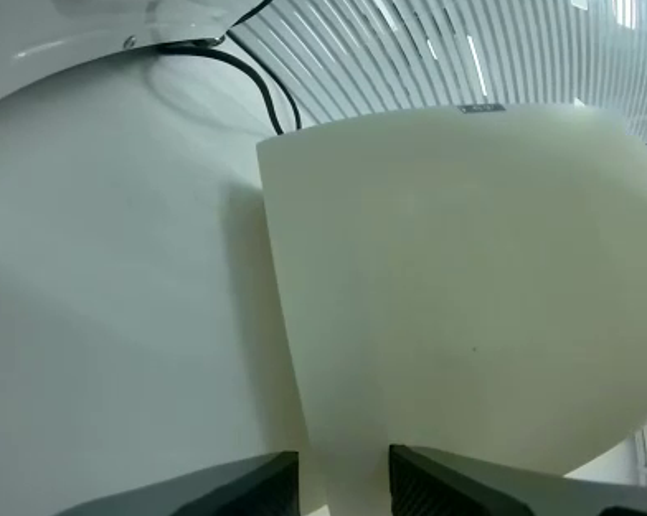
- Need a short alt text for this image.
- Gripper view of a large pale panel
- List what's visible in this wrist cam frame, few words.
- pale curved panel, white surface, black cables, ribbed surface, dark gripper fingers
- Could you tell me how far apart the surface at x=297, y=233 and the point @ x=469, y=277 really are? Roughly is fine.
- 9 centimeters.
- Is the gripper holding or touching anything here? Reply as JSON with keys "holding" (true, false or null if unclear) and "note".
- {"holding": null, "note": "pale panel is right by the open fingers, contact can't be confirmed"}
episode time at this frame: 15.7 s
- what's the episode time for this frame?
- 15.7 s
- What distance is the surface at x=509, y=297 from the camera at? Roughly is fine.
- 10 centimeters.
